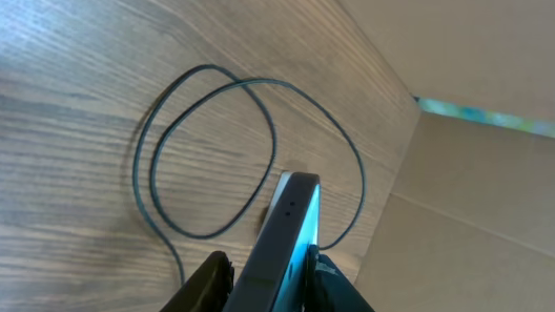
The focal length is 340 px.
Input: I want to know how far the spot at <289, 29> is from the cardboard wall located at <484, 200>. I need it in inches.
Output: approx. 21.3 inches
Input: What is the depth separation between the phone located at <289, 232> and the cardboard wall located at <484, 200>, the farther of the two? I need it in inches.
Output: approx. 24.1 inches
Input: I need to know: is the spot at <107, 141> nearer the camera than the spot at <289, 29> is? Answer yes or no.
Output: yes
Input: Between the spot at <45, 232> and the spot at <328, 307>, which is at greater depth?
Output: the spot at <45, 232>
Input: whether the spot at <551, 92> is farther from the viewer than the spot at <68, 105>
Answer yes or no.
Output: yes
